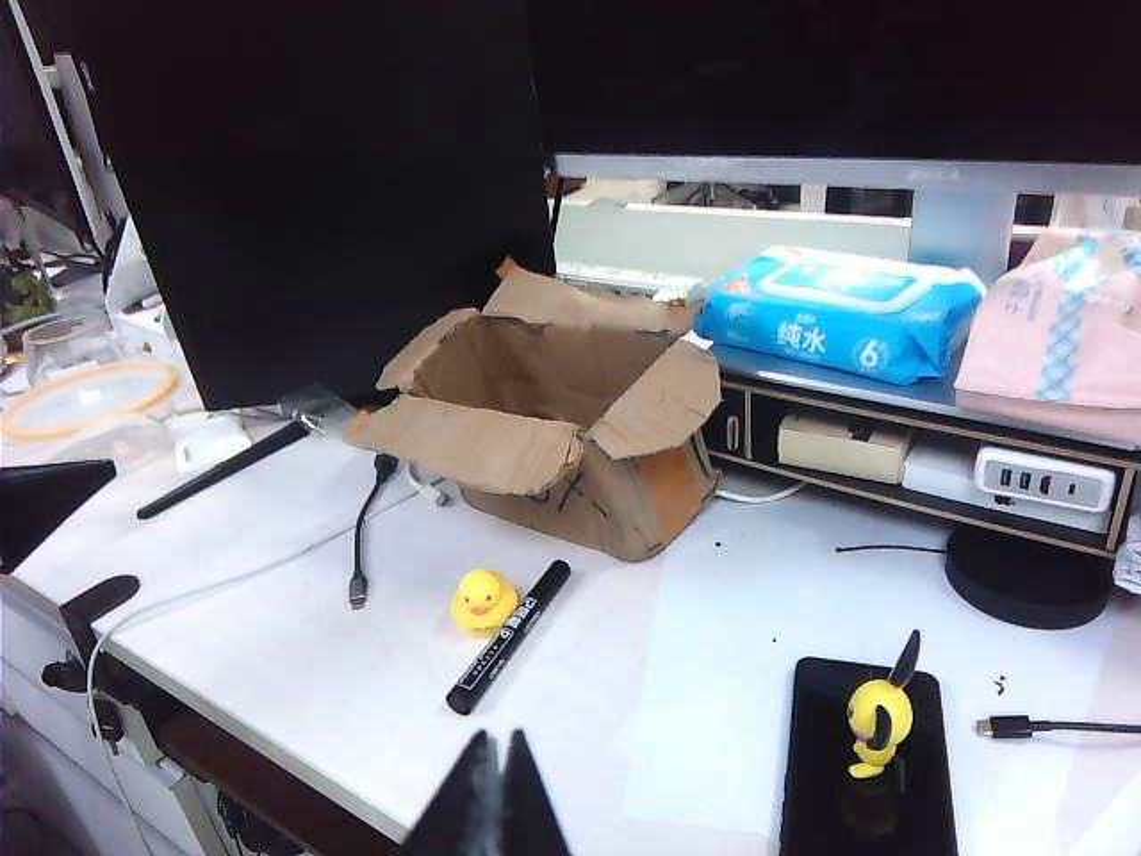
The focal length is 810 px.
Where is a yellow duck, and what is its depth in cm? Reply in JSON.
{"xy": [485, 598], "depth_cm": 54.3}
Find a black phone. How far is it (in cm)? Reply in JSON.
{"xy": [894, 812], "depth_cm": 39.9}
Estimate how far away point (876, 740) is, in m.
0.390
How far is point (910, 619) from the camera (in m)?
0.529
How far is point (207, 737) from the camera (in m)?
0.570
